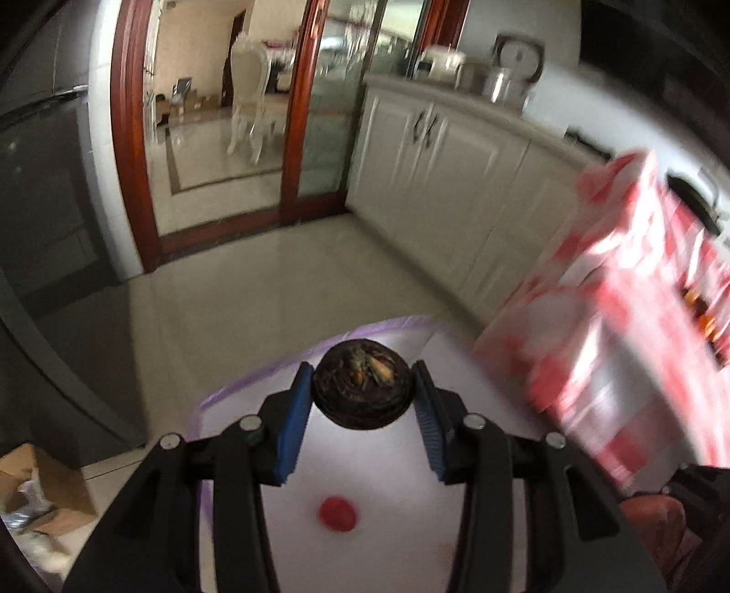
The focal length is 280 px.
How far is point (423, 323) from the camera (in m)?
0.270
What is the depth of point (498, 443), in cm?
6.4
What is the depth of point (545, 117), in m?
0.833
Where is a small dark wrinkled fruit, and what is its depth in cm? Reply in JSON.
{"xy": [363, 391], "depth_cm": 9.9}
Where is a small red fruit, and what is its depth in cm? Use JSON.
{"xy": [336, 514], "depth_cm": 19.5}
